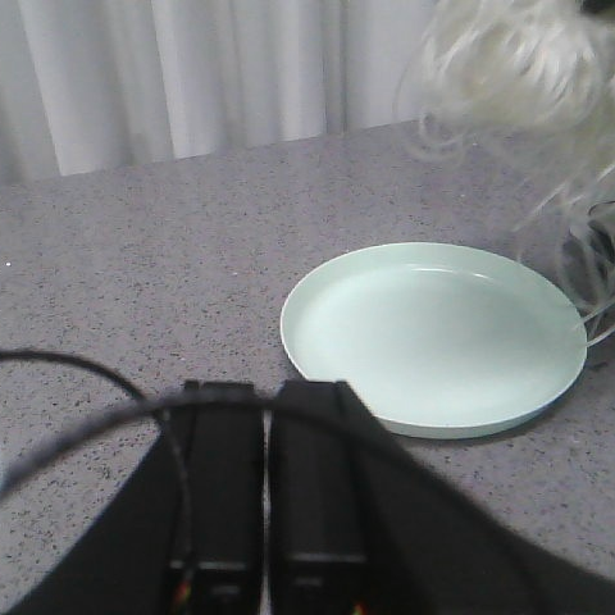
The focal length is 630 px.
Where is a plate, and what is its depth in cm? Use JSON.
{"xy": [454, 340], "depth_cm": 40.3}
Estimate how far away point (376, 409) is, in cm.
35.9
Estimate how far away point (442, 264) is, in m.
0.465
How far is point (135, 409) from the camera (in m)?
0.197
